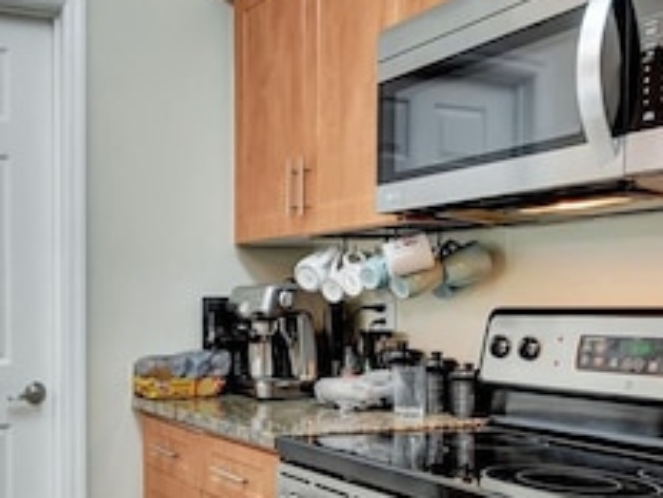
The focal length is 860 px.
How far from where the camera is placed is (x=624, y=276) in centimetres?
204

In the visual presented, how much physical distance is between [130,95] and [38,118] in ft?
0.96

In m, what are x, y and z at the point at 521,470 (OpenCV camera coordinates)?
(0.32, 0.39, 1.64)

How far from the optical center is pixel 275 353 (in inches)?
102

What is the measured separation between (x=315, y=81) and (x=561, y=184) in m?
0.91

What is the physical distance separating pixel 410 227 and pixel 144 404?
0.92m

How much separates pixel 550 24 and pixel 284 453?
99 cm

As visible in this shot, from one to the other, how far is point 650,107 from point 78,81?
1.59 m

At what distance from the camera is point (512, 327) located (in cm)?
222

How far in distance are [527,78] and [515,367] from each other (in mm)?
743

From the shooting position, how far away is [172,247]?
267cm

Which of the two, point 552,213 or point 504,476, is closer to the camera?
point 504,476

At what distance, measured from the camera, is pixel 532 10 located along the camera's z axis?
171 cm

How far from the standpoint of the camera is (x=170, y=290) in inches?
105

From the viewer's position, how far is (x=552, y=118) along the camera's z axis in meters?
1.69

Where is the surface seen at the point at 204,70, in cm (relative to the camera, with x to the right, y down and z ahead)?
(-42, -58, 276)

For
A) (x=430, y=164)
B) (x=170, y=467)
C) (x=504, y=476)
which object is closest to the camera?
(x=504, y=476)

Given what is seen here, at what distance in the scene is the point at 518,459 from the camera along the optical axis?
1.76 meters

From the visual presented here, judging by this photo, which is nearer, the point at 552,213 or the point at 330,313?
the point at 552,213

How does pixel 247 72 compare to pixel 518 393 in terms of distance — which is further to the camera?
pixel 247 72

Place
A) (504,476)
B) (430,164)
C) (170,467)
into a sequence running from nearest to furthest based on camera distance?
(504,476) → (430,164) → (170,467)

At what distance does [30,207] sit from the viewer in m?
2.47

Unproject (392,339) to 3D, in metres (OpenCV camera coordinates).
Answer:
(0.16, 0.26, 2.56)
